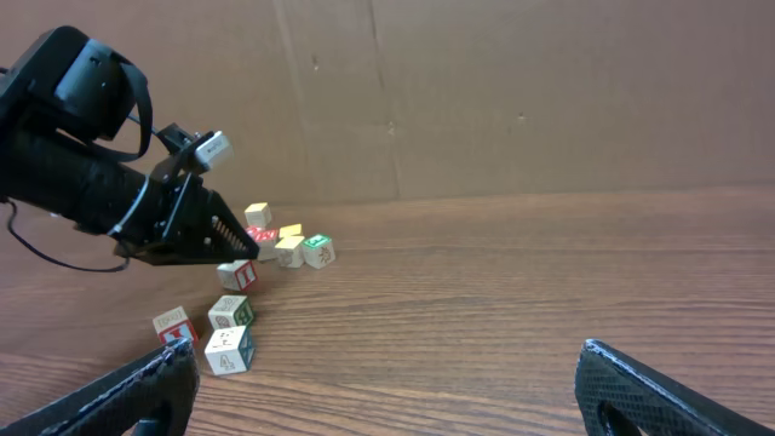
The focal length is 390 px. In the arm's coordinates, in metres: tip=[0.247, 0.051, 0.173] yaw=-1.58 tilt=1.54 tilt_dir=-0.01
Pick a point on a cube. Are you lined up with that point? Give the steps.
Cube: pixel (230, 314)
Going straight down, the gripper lands: below the picture
Offset right in the picture ≈ -0.180 m
Offset up in the picture ≈ 0.236 m
Picture right, in the arm's axes = (cos(yaw), sin(yaw)) = (cos(-1.58), sin(-1.58)) = (-0.009, -1.000)
Picture up, in the arm's axes = (-sin(yaw), cos(yaw)) = (1.000, -0.009)
Move = offset right × picture right + offset up × picture up = -0.180 × (-0.009, -1.000) + 0.236 × (1.000, -0.009) = (0.238, 0.178) m
New position = tip + move = (0.247, 0.051) + (0.238, 0.178) = (0.485, 0.229) m
Distance to move = √(0.238² + 0.178²) = 0.297 m
Lined up (within 0.02 m)? 0.297 ≥ 0.02, so no
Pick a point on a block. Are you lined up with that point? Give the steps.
Block: pixel (230, 349)
Going straight down, the gripper lands: below the picture
Offset right in the picture ≈ -0.162 m
Offset up in the picture ≈ 0.187 m
Picture right, in the arm's axes = (cos(yaw), sin(yaw)) = (cos(-1.58), sin(-1.58)) = (-0.009, -1.000)
Picture up, in the arm's axes = (-sin(yaw), cos(yaw)) = (1.000, -0.009)
Move = offset right × picture right + offset up × picture up = -0.162 × (-0.009, -1.000) + 0.187 × (1.000, -0.009) = (0.188, 0.160) m
New position = tip + move = (0.247, 0.051) + (0.188, 0.160) = (0.435, 0.211) m
Distance to move = √(0.188² + 0.160²) = 0.247 m
Lined up (within 0.02 m)? 0.247 ≥ 0.02, so no
